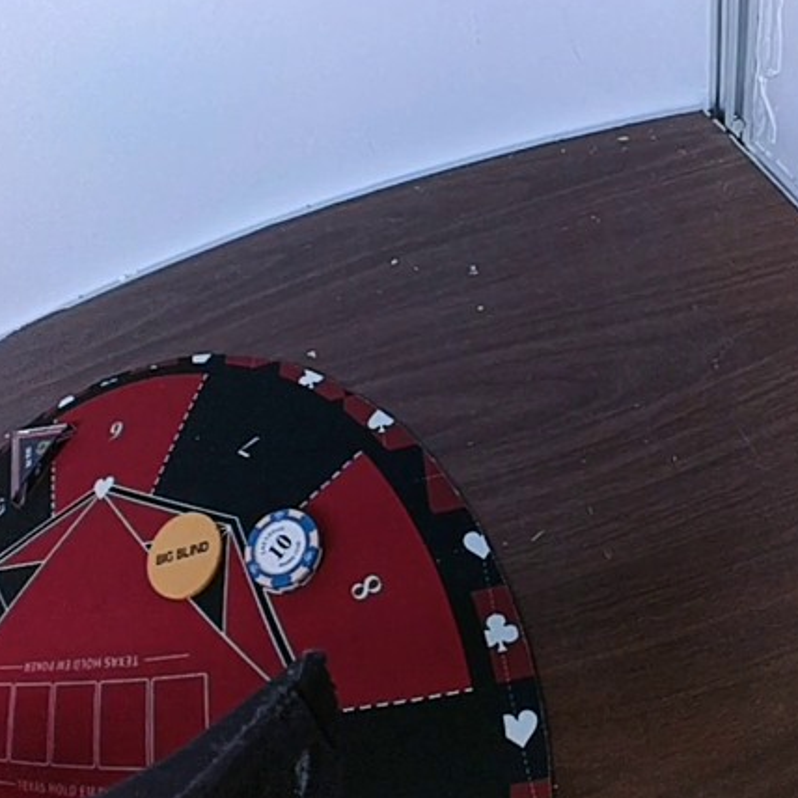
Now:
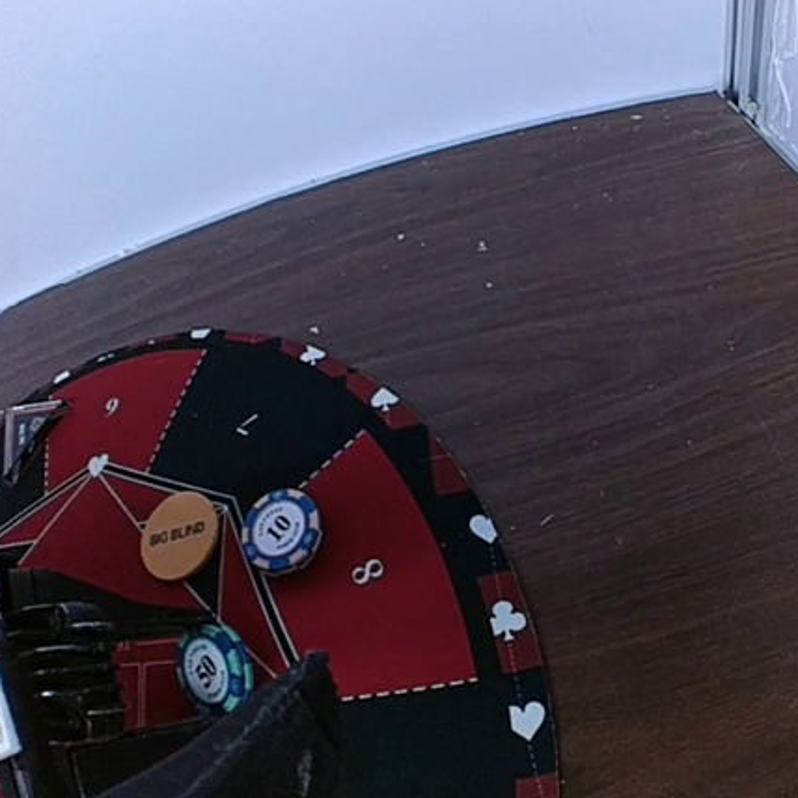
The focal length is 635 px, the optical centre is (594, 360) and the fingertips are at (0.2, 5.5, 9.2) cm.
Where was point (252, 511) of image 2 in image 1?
[255, 531]
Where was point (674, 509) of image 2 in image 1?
[660, 524]
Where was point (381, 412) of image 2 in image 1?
[377, 434]
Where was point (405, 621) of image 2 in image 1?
[403, 635]
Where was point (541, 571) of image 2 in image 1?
[533, 585]
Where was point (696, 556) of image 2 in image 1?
[682, 568]
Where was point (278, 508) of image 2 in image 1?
[280, 527]
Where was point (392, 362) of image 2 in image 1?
[387, 385]
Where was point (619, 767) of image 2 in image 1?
[610, 772]
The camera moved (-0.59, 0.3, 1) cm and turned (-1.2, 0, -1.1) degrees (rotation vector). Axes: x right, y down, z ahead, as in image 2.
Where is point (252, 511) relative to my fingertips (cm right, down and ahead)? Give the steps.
In image 1: (255, 531)
Lens distortion: too large to triangulate
Depth: about 25.7 cm
Right of the camera: about -15.7 cm
Down from the camera: about 7.0 cm
From the fingertips = (right, down, depth) - fingertips = (-15.7, 7.0, 25.7) - (0.2, 5.5, 9.2) = (-15.9, 1.5, 16.5) cm
Would the fingertips close on that exact spot? no
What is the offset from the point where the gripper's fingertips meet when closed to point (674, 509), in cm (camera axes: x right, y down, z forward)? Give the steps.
In image 1: (660, 524)
Lens distortion: small
Without the rotation = (660, 524) rotated by (1.2, 0, 1.1) degrees = (657, 511)
Parallax in x = 657 - 674 = -17 px
Pixels from centre = 657 - 594 = 63 px
Depth = (focal length * move right - pixels from centre * move ahead) / parallax = (635 * (-0.59) - 63 * 1) / (-17) = (-374.65 - 63) / (-17) = -437.65 / (-17) = 25.7 cm
Right of the camera: about 3.3 cm
Down from the camera: about 6.2 cm
From the fingertips = (right, down, depth) - fingertips = (3.3, 6.2, 25.7) - (0.2, 5.5, 9.2) = (3.1, 0.7, 16.5) cm
Would the fingertips close on that exact spot? no
